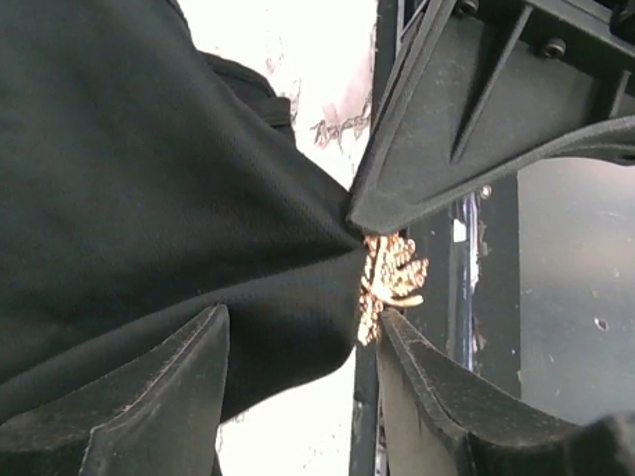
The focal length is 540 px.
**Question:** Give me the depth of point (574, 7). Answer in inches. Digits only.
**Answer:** 6.1

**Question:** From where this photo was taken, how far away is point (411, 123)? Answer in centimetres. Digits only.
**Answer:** 16.2

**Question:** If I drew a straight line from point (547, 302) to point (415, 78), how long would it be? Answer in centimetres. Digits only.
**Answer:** 33.4

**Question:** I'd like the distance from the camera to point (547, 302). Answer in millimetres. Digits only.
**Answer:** 435

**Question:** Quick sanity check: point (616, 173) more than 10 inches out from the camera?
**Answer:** yes

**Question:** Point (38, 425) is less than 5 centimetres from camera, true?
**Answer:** no

